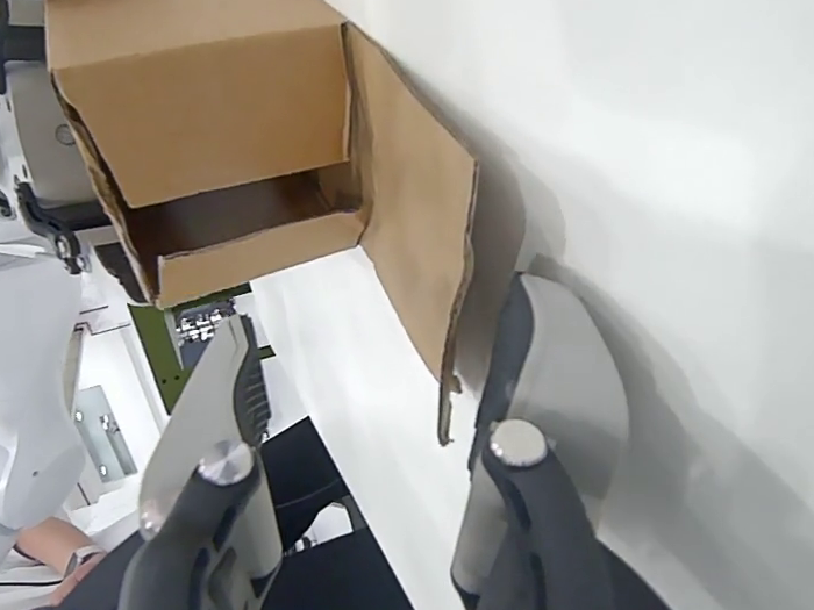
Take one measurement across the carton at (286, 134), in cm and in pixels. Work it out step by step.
True size ≈ 9.1 cm
Edge pixels: (211, 293), (342, 18)
Size in pixels = sqrt((342 - 211)^2 + (293 - 18)^2) = 305 px
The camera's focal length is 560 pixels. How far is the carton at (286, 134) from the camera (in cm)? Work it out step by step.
Distance = focal length * true size / size in pixels = 560 * 9.1 / 305 = 16.7 cm
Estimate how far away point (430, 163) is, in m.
0.119
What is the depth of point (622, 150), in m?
0.074
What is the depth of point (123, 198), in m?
0.156
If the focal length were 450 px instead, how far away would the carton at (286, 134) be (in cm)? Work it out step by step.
Distance = focal length * true size / size in pixels = 450 * 9.1 / 305 = 13.4 cm
